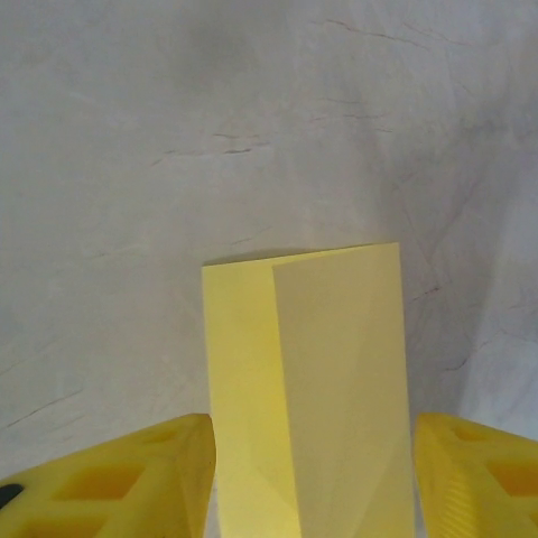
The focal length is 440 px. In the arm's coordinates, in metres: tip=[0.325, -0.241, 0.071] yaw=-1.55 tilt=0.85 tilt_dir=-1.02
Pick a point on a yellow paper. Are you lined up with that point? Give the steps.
Yellow paper: pixel (312, 464)
Going straight down, the gripper lands at: (190, 383)
Error right in the picture: about 0.019 m
Error up in the picture: about -0.020 m
Picture right, in the arm's axes = (cos(yaw), sin(yaw)) = (cos(-1.55), sin(-1.55)) = (0.021, -1.000)
Picture up, in the arm's axes = (-sin(yaw), cos(yaw)) = (1.000, 0.021)
Move = error right * picture right + error up * picture up = 0.019 * (0.021, -1.000) + (-0.020) * (1.000, 0.021) = (-0.020, -0.019) m
Goal = tip + move = (0.325, -0.241) + (-0.020, -0.019) = (0.305, -0.260) m
Length of the move = sqrt((-0.020)^2 + (-0.019)^2) = 0.028 m
Lined up (within 0.02 m)? 0.028 >= 0.02, so no
